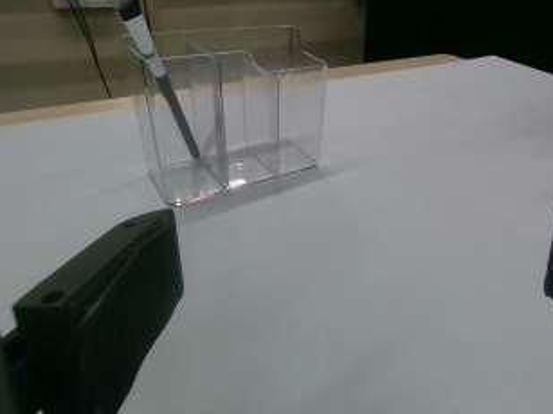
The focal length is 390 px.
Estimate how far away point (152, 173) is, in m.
0.28
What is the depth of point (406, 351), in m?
0.19
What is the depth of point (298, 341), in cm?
19.1
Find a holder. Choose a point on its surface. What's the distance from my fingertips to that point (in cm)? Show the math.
Where the fingertips would meet: pixel (356, 223), depth: about 11.4 cm
Holder: pixel (247, 78), depth: about 25.0 cm
Forward = object depth - fingertip depth = 25.0 - 11.4 = 13.6 cm
Right of the fingertips: about -5.8 cm
Down from the fingertips: about -8.4 cm
Straight-line distance = sqrt(forward^2 + right^2 + down^2) = sqrt(13.6^2 + (-5.8)^2 + (-8.4)^2) = 17.0 cm
